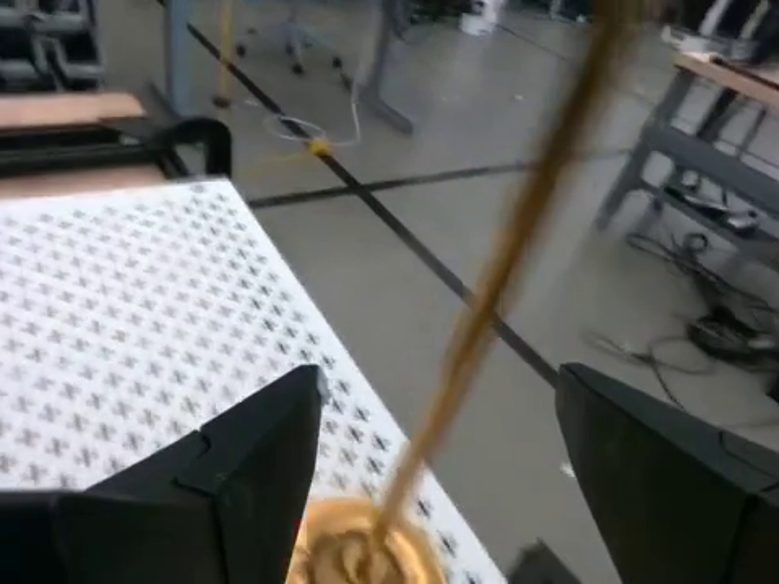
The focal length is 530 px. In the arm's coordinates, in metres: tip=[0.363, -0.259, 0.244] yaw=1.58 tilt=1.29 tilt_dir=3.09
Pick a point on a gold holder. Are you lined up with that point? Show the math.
Gold holder: pixel (331, 560)
Going straight down, the gripper lands at: (434, 394)
Error right in the picture ≈ -0.009 m
Error up in the picture ≈ 0.007 m (measured in the arm's xy plane; from this camera angle, the point appears below the landing spot)
Picture right, in the arm's axes = (cos(yaw), sin(yaw)) = (cos(1.58), sin(1.58)) = (-0.009, 1.000)
Picture up, in the arm's axes = (-sin(yaw), cos(yaw)) = (-1.000, -0.009)
Move = error right × picture right + error up × picture up = -0.009 × (-0.009, 1.000) + 0.007 × (-1.000, -0.009) = (-0.007, -0.009) m
Target = tip + move = (0.363, -0.259) + (-0.007, -0.009) = (0.356, -0.268) m
Distance to move = √((-0.007)² + (-0.009)²) = 0.011 m
Lined up (within 0.02 m)? 0.011 < 0.02, so yes
